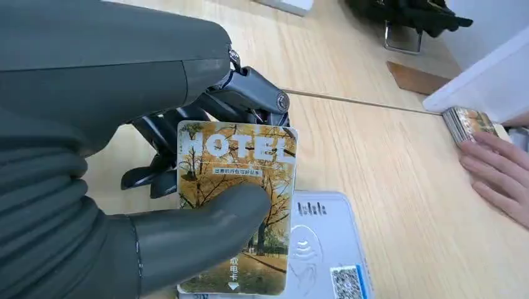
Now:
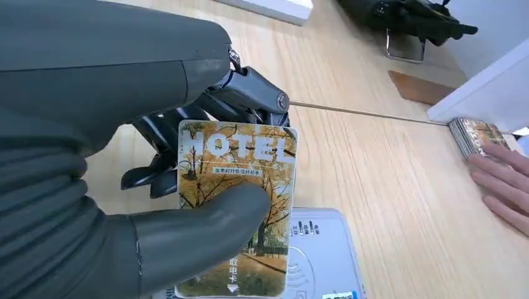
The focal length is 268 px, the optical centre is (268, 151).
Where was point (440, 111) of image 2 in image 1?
[435, 100]
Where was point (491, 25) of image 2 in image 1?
[485, 18]
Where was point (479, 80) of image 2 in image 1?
[473, 72]
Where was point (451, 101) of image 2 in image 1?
[446, 92]
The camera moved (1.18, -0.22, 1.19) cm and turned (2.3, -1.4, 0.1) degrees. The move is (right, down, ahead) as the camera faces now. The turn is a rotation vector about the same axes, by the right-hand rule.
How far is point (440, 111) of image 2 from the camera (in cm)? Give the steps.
Same point in image 1: (435, 100)
Lens distortion: small
With the camera's turn undone = (435, 100) rotated by (-2.3, 1.4, -0.1) degrees = (443, 110)
Parallax in x = 443 - 440 = 3 px, too small to triangulate
Estimated depth: about 32.6 cm
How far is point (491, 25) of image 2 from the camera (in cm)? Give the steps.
Same point in image 1: (485, 18)
Lens distortion: small
With the camera's turn undone = (485, 18) rotated by (-2.3, 1.4, -0.1) degrees = (492, 28)
Parallax in y = 28 - 25 = 3 px, too small to triangulate
Estimated depth: about 44.9 cm
